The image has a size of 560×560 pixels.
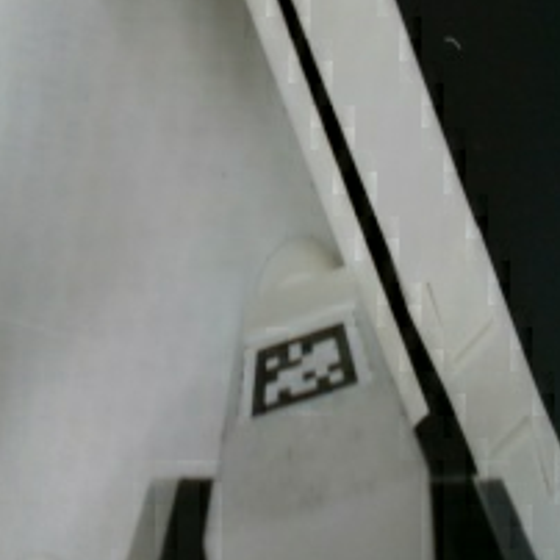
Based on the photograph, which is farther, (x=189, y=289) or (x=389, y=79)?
(x=189, y=289)

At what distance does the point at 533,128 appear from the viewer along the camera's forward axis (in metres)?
0.136

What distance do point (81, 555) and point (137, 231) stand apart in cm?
7.9

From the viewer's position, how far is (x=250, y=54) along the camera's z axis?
13.9 cm

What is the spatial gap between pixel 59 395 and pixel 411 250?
0.420 ft

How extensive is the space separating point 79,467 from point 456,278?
13.9 cm

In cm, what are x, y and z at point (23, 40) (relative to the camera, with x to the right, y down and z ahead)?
(-8.2, -4.3, 14.3)

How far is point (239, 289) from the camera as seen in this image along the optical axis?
152 mm

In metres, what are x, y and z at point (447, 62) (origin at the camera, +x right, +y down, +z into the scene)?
(0.052, -0.038, 0.135)

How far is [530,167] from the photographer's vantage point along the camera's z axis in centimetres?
13.8

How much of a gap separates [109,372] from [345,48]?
4.17 inches

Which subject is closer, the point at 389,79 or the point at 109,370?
the point at 389,79

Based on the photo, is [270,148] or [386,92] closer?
[386,92]

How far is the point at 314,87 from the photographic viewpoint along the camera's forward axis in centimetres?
11.7

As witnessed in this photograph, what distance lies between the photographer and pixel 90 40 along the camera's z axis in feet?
0.464

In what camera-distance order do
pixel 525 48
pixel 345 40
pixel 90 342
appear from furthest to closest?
pixel 90 342 > pixel 525 48 > pixel 345 40

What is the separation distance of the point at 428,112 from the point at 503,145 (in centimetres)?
4.1

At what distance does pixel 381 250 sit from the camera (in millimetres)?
119

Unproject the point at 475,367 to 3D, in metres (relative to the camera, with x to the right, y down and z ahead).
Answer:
(0.050, 0.013, 0.111)

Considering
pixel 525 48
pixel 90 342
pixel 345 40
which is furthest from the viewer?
pixel 90 342

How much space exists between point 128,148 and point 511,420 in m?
0.123

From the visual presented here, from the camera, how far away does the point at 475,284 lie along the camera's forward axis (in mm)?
117

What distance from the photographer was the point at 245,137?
0.143 metres
